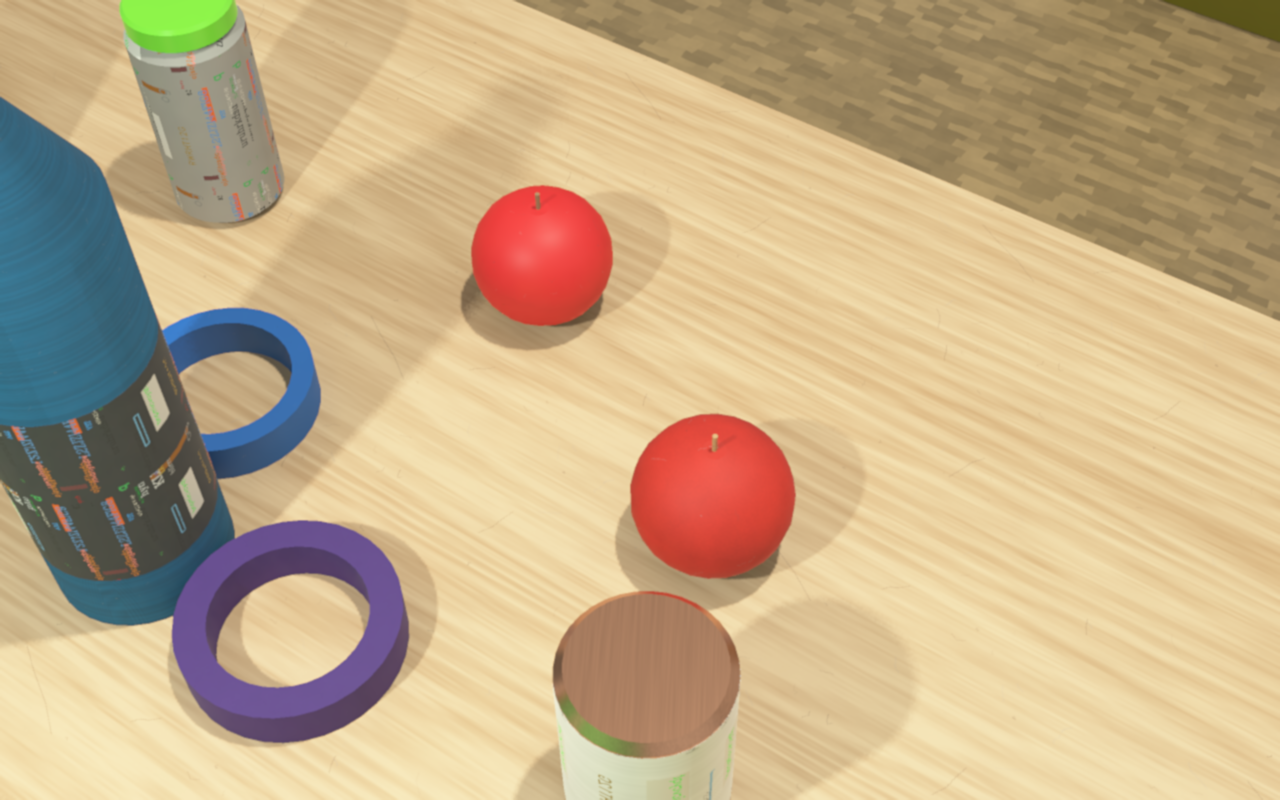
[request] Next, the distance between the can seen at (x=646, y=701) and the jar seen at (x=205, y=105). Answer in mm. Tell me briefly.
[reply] Looks like 443 mm.
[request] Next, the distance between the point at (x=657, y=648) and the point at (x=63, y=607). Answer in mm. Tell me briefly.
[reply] Looks like 321 mm.
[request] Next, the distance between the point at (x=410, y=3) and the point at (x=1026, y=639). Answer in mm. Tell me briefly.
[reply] Looks like 600 mm.
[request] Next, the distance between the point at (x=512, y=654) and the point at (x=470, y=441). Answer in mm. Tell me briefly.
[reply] Looks like 131 mm.
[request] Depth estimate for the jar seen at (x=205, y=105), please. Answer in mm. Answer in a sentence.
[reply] The jar seen at (x=205, y=105) sits about 852 mm away.
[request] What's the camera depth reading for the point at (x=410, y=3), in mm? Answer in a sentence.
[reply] It's about 1058 mm away.
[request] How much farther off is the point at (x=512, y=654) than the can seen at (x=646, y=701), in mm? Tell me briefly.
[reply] By about 139 mm.
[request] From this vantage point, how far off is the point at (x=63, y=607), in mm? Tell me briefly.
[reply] About 759 mm.
